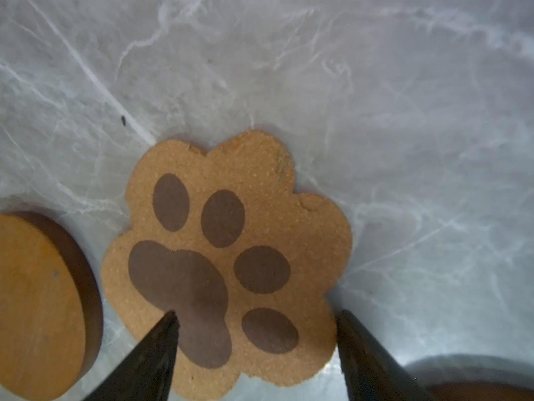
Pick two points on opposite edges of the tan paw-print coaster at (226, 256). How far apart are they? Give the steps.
Actual size ≈ 10.0 cm
Opposite edges: (214, 148), (240, 374)
Size in pixels = sqrt((240 - 214)^2 + (374 - 148)^2) = 227 px
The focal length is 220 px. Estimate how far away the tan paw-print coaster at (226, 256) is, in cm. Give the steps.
Distance = focal length * actual size / size in pixels = 220 * 10.0 / 227 = 9.7 cm
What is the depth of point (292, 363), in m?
0.100
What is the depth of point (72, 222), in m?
0.131
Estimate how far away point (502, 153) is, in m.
0.077
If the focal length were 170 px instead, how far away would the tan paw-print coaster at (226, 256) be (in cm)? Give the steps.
Distance = focal length * actual size / size in pixels = 170 * 10.0 / 227 = 7.5 cm
